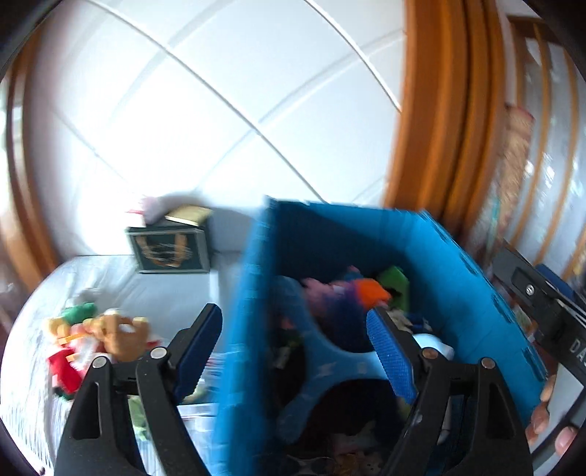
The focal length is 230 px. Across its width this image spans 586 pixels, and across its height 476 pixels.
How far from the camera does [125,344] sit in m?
0.320

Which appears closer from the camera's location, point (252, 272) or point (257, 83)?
point (252, 272)

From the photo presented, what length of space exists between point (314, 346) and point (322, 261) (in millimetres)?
301

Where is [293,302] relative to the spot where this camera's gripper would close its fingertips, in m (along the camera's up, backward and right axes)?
(-0.044, -0.188, 0.001)

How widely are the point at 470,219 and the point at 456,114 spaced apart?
0.453m

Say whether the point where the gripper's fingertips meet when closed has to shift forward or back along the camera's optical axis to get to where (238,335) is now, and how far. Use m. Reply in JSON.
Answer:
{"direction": "forward", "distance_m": 0.061}

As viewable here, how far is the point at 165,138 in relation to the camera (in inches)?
21.78

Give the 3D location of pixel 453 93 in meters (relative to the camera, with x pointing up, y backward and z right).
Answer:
(0.473, -0.431, 0.493)

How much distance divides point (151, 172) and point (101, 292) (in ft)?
1.456

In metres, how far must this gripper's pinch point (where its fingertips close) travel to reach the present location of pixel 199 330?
0.059

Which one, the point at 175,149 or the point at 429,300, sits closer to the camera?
the point at 429,300

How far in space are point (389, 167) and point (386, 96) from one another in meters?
0.260

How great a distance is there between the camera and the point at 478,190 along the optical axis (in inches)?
25.34

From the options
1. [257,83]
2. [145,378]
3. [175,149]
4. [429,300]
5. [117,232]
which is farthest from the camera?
[117,232]

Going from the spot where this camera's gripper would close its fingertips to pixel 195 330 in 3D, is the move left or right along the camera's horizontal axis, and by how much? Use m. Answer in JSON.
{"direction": "left", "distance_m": 0.042}

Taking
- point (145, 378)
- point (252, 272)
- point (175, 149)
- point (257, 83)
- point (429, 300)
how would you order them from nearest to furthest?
point (145, 378)
point (252, 272)
point (429, 300)
point (257, 83)
point (175, 149)

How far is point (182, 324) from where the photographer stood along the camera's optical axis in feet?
1.705

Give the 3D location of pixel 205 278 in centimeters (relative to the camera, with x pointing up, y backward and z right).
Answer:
(-9.7, -67.9, -28.0)

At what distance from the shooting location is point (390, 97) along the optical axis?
574mm

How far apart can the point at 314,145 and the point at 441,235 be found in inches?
17.87

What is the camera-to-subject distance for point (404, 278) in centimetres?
47.1

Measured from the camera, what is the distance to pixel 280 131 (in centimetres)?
61.0

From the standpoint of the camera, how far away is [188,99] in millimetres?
503

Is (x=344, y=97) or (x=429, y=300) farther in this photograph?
(x=344, y=97)

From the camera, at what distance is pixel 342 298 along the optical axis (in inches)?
11.45

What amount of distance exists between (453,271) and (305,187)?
51.4cm

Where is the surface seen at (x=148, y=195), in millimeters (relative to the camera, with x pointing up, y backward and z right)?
(177, -639, -489)
